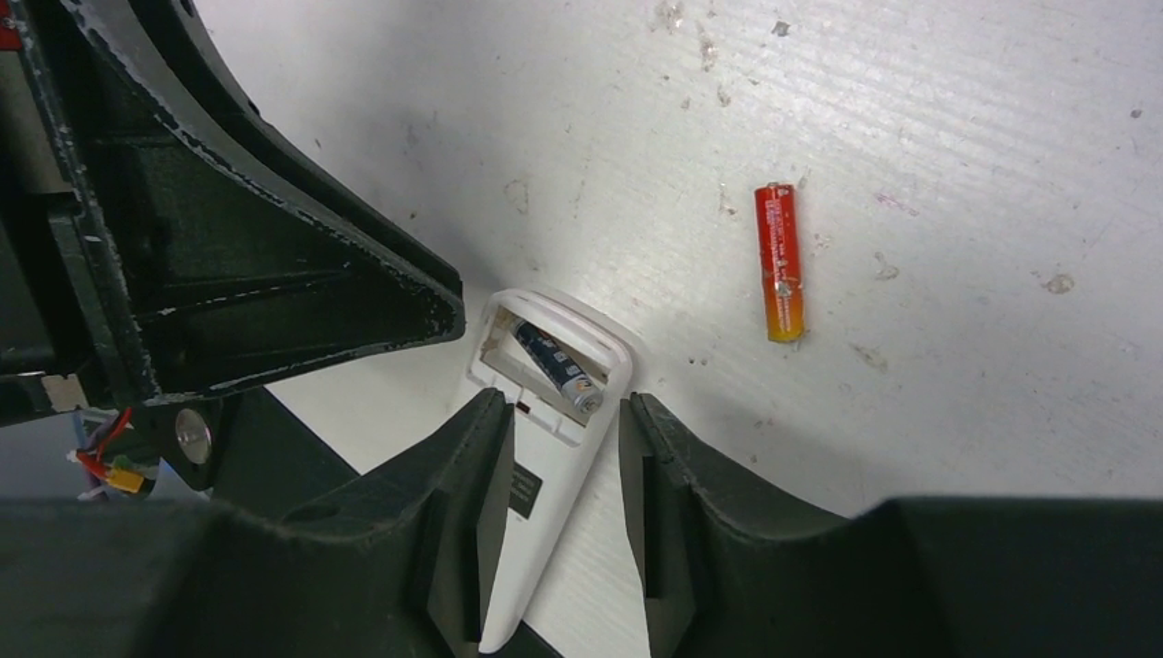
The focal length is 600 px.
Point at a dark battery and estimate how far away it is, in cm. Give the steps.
Position in the image: (558, 366)
Opposite edges: (517, 321), (596, 409)
Size in pixels = sqrt((596 - 517)**2 + (409 - 321)**2) = 118 px
Physical size ~ 3.9 cm
Depth = focal length * physical size / size in pixels = 600 * 3.9 / 118 = 19.8 cm
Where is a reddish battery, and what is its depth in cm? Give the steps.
Position in the image: (776, 195)
Opposite edges: (773, 183), (787, 342)
Size in pixels = sqrt((787 - 773)**2 + (342 - 183)**2) = 160 px
Physical size ~ 4.3 cm
Depth = focal length * physical size / size in pixels = 600 * 4.3 / 160 = 16.1 cm
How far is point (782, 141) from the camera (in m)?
0.164
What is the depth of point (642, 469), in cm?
10.9
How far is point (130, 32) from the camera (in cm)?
12.2
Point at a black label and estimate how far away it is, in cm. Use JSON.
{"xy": [527, 483], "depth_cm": 19.9}
